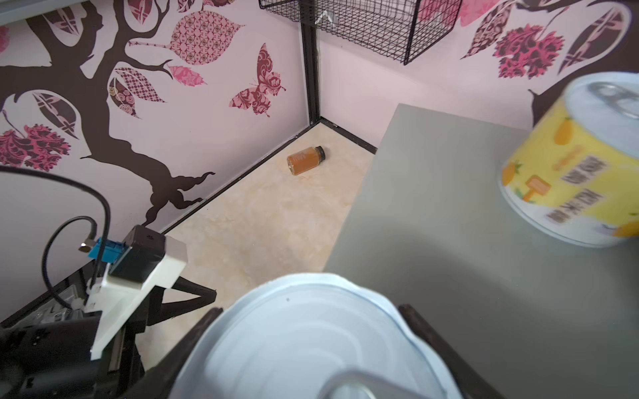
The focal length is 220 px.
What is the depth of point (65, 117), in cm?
39.3
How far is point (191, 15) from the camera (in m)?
0.44
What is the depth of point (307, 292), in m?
0.08
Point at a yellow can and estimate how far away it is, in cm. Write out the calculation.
Pixel: (570, 165)
Opposite edges: (569, 83), (569, 242)
Size in pixels = 242 − 83 = 159 px
Actual size ≈ 9.0 cm
Distance from the camera = focal length × actual size ÷ size in pixels = 220 × 9.0 ÷ 159 = 12.5 cm
